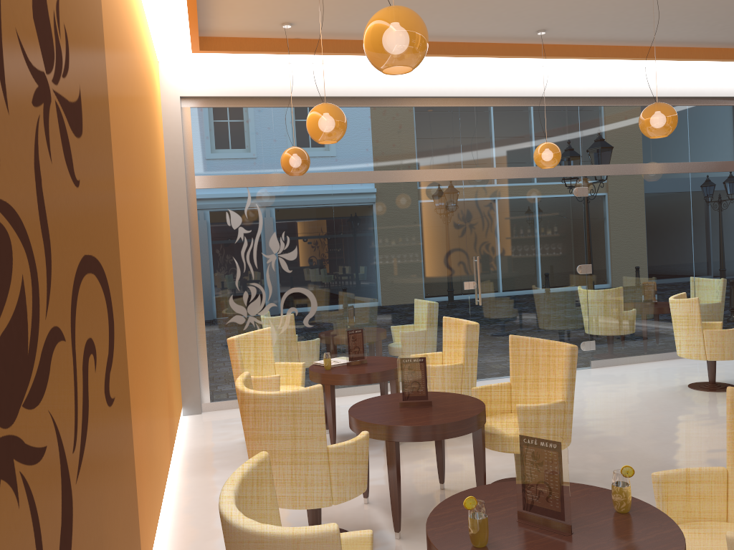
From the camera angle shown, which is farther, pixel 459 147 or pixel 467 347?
pixel 459 147

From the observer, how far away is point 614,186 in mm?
8309

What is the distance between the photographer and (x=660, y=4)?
6.39 m

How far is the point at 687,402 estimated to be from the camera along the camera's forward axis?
6.36 meters

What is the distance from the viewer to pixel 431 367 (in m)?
5.49

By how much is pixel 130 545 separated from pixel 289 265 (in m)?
4.73

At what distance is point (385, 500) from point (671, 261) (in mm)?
6043

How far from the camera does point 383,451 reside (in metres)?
5.36

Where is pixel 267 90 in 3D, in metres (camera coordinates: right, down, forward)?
(-1.12, -2.07, 7.14)

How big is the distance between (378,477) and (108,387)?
8.96 feet

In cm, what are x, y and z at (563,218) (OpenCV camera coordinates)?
(251, -72, 814)

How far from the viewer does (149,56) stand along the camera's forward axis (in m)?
5.69

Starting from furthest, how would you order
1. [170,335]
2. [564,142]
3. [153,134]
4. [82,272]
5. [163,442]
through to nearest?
[564,142], [170,335], [153,134], [163,442], [82,272]

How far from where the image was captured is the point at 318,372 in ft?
18.0

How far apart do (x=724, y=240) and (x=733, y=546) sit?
25.3ft

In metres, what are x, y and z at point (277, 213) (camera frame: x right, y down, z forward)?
(-1.03, -0.70, 7.28)

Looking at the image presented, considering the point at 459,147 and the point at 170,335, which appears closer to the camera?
the point at 170,335

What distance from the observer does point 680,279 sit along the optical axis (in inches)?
338

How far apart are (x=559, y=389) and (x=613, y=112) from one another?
5.23 meters

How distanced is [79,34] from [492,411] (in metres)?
3.50

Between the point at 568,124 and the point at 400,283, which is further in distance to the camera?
the point at 568,124

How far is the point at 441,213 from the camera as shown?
7.75 meters

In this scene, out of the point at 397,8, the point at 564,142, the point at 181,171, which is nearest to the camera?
the point at 397,8
